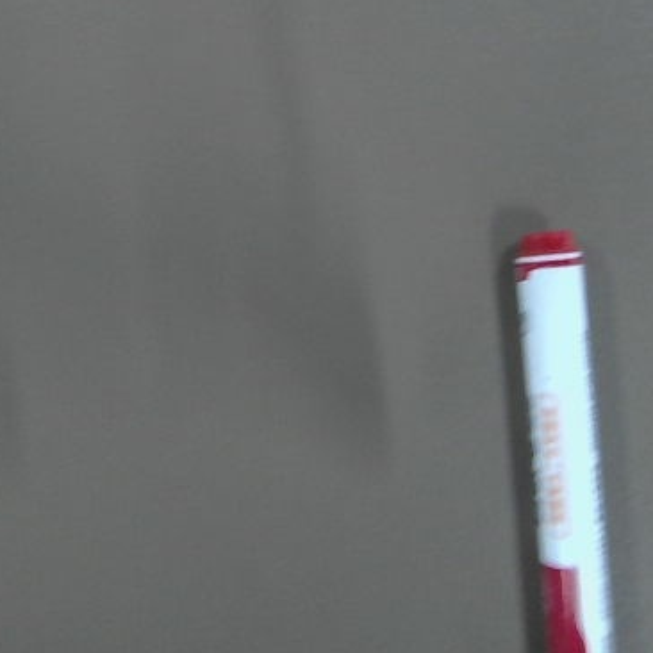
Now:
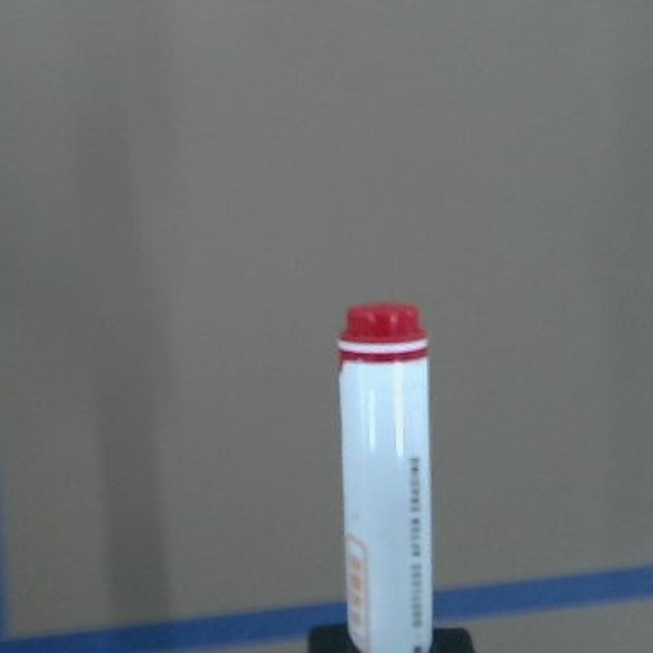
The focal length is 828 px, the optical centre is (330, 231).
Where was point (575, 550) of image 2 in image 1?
out of view
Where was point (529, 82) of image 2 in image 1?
[278, 78]
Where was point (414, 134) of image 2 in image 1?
[119, 150]
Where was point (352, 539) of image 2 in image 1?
moved
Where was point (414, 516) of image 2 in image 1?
moved
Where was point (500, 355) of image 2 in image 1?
[227, 447]
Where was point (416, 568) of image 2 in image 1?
moved
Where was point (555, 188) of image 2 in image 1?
[309, 223]
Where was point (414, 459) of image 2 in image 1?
moved
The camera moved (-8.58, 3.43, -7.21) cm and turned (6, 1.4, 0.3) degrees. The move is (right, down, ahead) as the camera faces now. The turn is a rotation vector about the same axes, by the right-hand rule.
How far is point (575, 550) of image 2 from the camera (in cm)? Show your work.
Same point in image 1: out of view, so can't triangulate
Depth ~ 26.4 cm
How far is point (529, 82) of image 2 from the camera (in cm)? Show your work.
Same point in image 1: (278, 78)
Lens distortion: small
Without the rotation = (278, 78) rotated by (-6, -1.4, -0.3) degrees = (258, 166)
Parallax in x = 258 - 529 = -271 px
Pixels from centre = 258 - 330 = -72 px
Depth = (focal length * move right - pixels from centre * move ahead) / parallax = (828 * (-8.58) - (-72) * (-7.21)) / (-271) = (-7104.24 - 519.12) / (-271) = -7623.36 / (-271) = 28.1 cm
